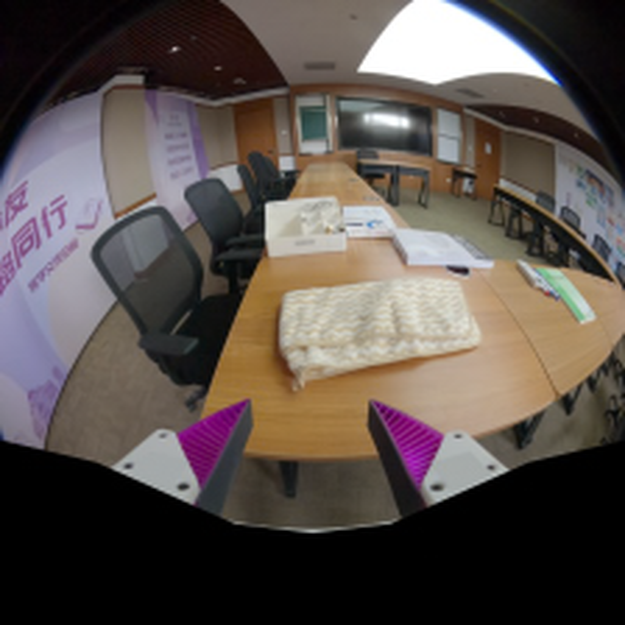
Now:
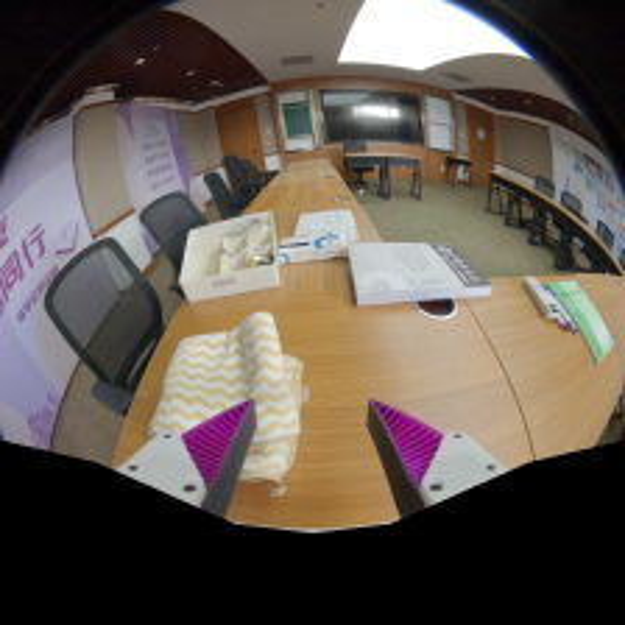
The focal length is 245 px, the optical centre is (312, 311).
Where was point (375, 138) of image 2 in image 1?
[385, 146]
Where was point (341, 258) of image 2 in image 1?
[386, 237]
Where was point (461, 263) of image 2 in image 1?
[472, 247]
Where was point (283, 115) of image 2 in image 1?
[299, 118]
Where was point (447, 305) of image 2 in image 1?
[465, 270]
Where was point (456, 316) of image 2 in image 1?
[471, 277]
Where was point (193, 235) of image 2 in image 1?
[269, 207]
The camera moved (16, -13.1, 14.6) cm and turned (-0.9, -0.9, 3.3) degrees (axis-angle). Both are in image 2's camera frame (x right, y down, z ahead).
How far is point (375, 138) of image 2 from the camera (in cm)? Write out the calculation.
Match in image 1: (385, 146)
Lens distortion: too large to triangulate
Depth by eye ≈ 425.9 cm
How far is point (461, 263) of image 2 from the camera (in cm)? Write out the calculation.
Match in image 1: (472, 247)
Lens distortion: too large to triangulate
Depth by eye ≈ 46.0 cm
